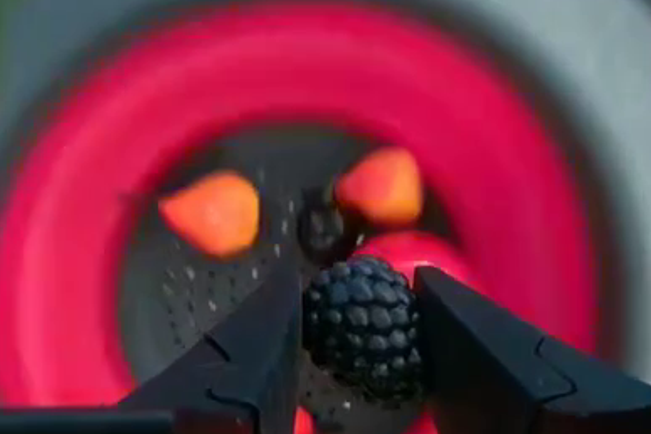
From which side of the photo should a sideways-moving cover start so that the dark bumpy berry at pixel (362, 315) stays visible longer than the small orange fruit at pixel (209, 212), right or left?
left

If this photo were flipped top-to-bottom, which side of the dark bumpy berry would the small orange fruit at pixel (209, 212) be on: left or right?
left

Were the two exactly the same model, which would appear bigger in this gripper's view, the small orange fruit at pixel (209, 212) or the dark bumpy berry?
the dark bumpy berry

